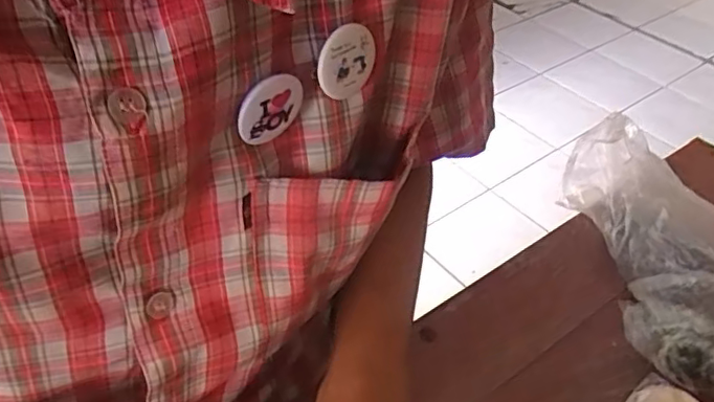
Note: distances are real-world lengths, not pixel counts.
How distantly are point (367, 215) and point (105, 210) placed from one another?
117mm

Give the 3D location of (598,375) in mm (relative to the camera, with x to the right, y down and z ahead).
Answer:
(152, 110, 372)

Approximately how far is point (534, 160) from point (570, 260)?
1.329 meters

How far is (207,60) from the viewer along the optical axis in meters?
0.197

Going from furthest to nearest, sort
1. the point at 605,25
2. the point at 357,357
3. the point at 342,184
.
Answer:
the point at 605,25 > the point at 357,357 > the point at 342,184

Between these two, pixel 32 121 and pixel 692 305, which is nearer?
pixel 32 121

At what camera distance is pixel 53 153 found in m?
0.186

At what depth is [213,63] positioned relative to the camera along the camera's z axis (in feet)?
0.653

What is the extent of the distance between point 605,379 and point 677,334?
2.04 inches

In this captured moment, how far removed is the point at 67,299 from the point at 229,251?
0.065 meters

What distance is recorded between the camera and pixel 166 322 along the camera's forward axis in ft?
0.836

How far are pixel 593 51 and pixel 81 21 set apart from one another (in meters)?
2.355

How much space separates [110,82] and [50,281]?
0.083m

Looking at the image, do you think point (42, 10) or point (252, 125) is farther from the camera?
point (252, 125)

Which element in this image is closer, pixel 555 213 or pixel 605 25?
pixel 555 213

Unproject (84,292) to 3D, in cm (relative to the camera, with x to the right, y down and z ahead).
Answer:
(-10.7, 3.6, 23.1)

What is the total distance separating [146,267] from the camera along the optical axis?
236mm

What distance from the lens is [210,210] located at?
24.4 cm

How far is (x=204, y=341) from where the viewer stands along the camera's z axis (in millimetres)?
261

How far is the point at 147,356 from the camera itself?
250 millimetres

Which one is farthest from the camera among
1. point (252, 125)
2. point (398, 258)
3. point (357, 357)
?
point (398, 258)

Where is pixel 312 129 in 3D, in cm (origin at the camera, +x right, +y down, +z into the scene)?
(-1.9, -3.1, 25.4)

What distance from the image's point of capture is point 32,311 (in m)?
0.222
